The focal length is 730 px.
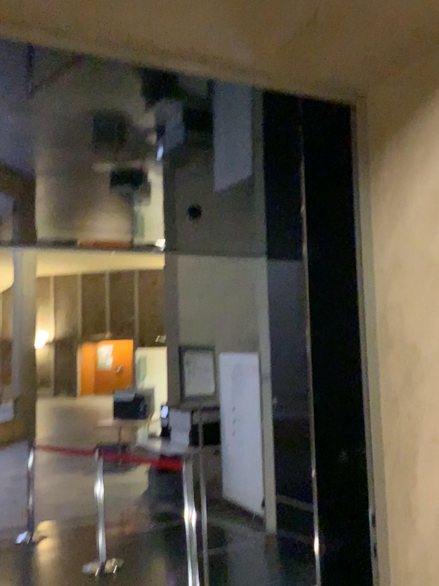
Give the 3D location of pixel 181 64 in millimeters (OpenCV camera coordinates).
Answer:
(-118, -707, 2231)

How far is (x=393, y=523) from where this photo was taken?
2.42 m

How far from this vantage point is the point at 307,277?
9.15 feet

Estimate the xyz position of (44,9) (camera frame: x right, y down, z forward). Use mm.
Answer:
(-461, -746, 1906)

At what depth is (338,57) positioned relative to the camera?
235 cm

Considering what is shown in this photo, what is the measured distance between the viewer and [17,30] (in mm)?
1939

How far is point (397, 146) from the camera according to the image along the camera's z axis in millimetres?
2422

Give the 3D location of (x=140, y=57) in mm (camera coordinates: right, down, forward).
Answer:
(-234, -697, 2139)

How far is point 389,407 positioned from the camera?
242 centimetres

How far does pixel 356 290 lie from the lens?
2500 mm

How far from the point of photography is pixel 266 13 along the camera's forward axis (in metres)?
2.07

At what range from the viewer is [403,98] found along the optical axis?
241 centimetres
